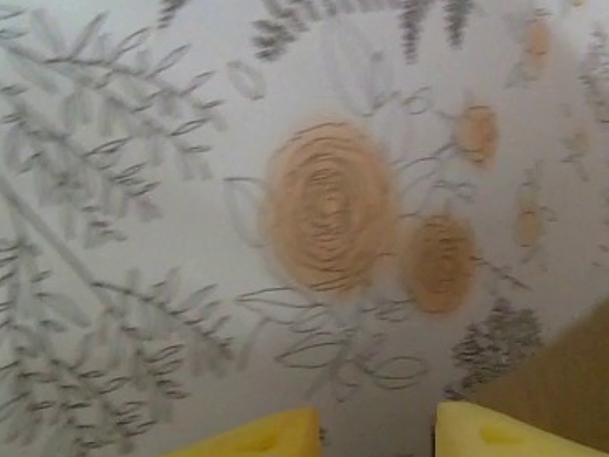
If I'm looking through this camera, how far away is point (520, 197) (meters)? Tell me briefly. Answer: From the viewpoint of this photo, point (520, 197) is 0.196 m away.
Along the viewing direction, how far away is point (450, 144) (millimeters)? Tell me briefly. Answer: Point (450, 144) sits 175 mm from the camera.
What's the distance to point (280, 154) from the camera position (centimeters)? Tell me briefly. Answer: The camera sees point (280, 154) at a depth of 14.1 cm.
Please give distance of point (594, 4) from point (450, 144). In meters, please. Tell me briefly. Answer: As the crow flies, point (594, 4) to point (450, 144) is 0.097 m.
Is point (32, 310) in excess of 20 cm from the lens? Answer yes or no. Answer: No
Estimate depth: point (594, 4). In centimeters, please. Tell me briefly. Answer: From the lens, point (594, 4) is about 21.9 cm away.
